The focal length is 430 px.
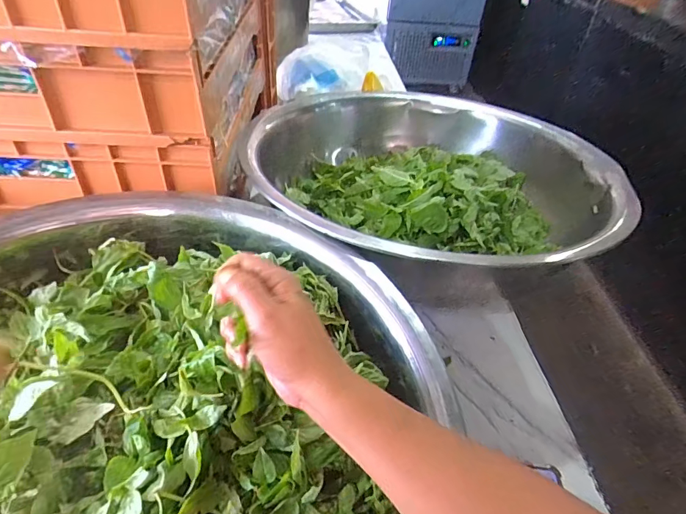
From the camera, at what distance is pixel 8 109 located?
508 millimetres

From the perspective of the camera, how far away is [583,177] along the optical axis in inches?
28.87

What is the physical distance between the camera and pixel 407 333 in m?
0.422

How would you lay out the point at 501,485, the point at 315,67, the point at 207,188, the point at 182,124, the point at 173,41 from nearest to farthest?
the point at 501,485 → the point at 173,41 → the point at 182,124 → the point at 207,188 → the point at 315,67

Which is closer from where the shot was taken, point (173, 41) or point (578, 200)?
point (173, 41)

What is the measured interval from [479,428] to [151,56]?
1.918 ft

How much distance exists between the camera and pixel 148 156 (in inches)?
21.74

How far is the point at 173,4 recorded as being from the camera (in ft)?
1.415

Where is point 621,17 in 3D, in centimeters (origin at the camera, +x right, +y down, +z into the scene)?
(114.8, -98.6, 176.8)

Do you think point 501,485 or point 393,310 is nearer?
point 501,485

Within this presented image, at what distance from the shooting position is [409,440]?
277 millimetres

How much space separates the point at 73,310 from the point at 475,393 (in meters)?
0.483

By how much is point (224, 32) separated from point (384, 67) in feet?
3.263

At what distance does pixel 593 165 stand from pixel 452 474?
647 mm

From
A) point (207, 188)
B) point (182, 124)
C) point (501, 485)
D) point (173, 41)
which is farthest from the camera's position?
point (207, 188)

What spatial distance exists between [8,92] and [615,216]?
2.652 feet

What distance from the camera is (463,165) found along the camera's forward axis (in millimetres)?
882

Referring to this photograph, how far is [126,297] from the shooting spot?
45.3 cm

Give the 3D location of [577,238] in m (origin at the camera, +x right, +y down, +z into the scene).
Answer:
(0.390, -0.030, 0.711)

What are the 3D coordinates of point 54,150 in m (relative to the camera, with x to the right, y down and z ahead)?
(-0.370, -0.136, 0.542)

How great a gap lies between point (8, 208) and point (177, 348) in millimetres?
410

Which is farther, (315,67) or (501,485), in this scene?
(315,67)

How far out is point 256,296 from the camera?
285mm
